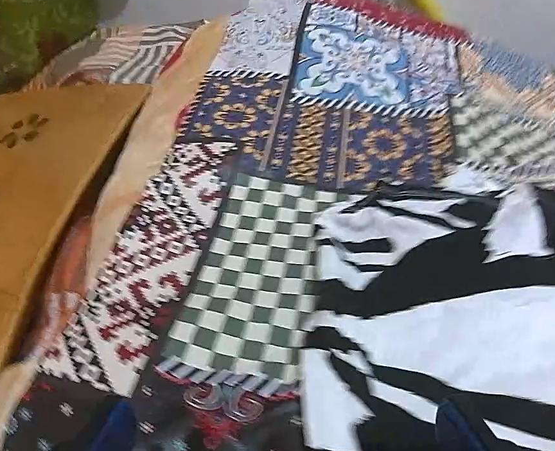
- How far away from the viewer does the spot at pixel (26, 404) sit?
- 16.9 cm
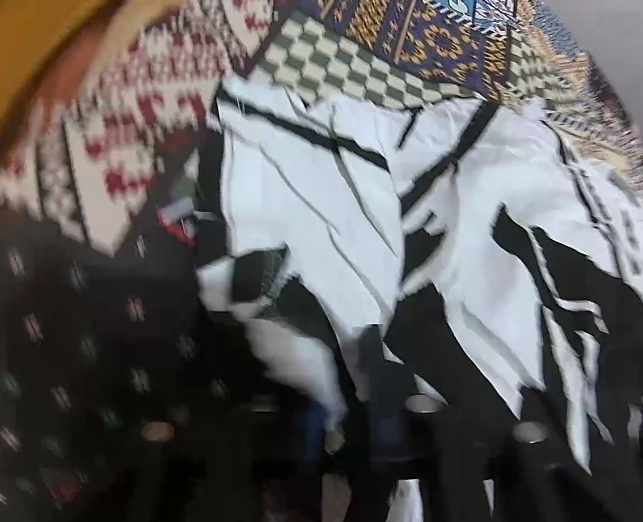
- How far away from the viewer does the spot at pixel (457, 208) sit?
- 15.3 cm
